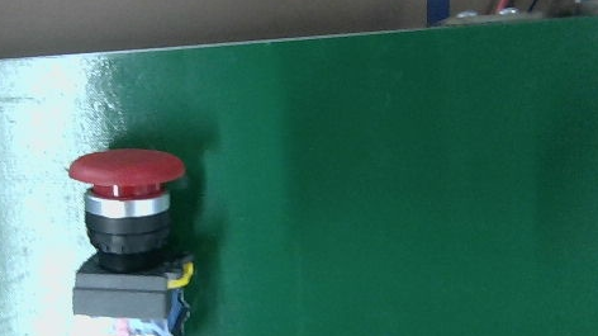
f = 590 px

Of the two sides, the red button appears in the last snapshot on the left.
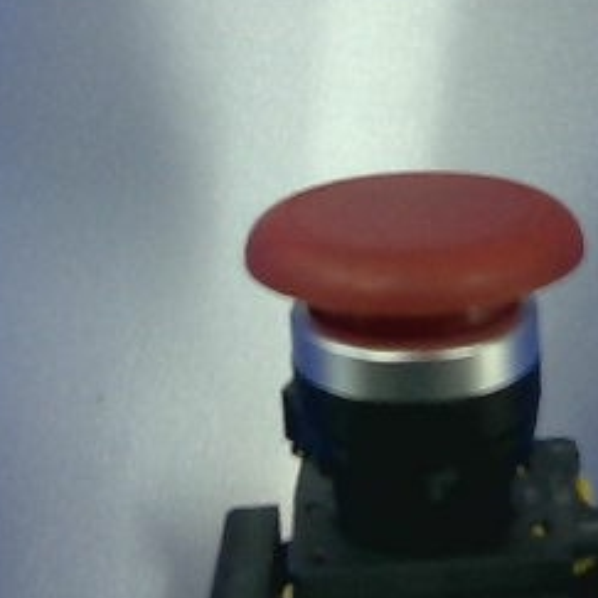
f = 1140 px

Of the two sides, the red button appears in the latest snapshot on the right.
